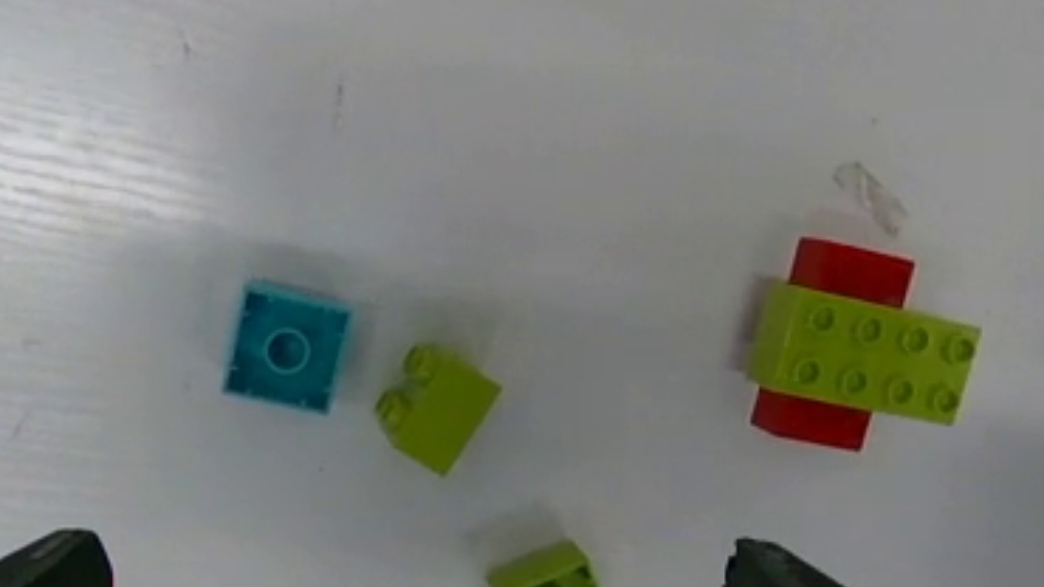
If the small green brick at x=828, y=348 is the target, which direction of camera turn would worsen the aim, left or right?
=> left
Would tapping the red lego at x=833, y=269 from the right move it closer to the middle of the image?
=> yes
